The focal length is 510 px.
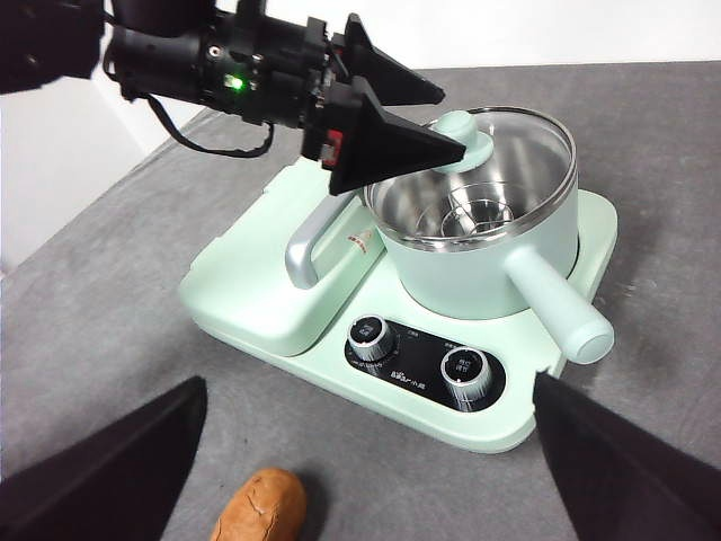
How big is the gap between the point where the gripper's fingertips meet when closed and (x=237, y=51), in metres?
0.231

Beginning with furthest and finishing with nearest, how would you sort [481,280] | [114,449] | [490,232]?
[481,280], [490,232], [114,449]

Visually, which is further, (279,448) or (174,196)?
(174,196)

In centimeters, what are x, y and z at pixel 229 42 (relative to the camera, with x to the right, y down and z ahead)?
(-7.8, -12.5, 28.2)

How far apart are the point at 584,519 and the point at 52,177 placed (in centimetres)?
152.1

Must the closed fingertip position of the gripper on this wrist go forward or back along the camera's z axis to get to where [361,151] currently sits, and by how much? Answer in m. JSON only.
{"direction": "forward", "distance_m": 0.186}

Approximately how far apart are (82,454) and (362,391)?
0.314 m

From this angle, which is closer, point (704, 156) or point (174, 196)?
point (704, 156)

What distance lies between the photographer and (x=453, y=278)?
0.364m

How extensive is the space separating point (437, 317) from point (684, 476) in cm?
33.5

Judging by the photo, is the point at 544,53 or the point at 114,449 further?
the point at 544,53

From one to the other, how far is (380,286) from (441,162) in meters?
0.154

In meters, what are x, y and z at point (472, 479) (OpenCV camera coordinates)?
(0.075, 0.154, 0.371)

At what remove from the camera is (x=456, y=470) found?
378 mm

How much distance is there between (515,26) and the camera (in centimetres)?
72.3

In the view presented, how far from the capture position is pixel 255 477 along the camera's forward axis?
385 mm

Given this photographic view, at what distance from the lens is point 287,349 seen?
1.390 feet

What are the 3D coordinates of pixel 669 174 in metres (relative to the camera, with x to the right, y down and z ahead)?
(0.301, -0.095, 0.512)

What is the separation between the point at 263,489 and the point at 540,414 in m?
0.305

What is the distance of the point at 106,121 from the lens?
4.664 ft

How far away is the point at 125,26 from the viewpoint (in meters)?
0.272

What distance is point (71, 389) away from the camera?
1.869ft

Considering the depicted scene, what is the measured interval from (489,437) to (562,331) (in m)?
0.091

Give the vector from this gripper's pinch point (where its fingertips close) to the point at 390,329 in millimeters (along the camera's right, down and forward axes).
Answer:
(15, 19, 280)

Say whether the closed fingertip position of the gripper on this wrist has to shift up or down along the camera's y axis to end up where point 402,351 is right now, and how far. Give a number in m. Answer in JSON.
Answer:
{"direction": "down", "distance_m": 0.035}

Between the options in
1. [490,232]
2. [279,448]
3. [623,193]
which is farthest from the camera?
[623,193]

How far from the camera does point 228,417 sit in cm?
47.6
